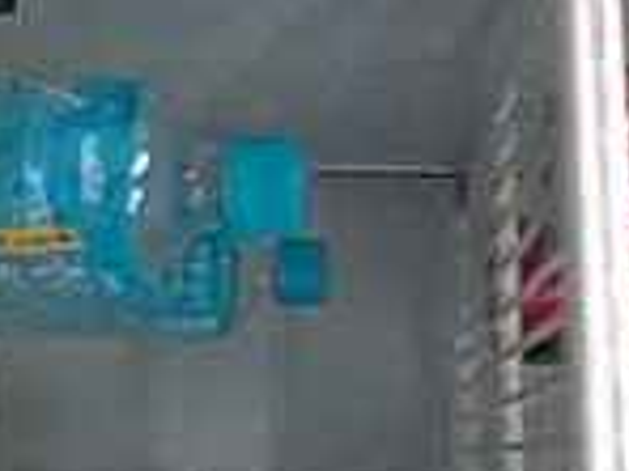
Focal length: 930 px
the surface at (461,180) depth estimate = 55 centimeters
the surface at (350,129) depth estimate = 49 centimeters
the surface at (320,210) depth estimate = 57 centimeters
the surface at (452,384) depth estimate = 55 centimeters
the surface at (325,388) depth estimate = 56 centimeters
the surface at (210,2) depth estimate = 35 centimeters
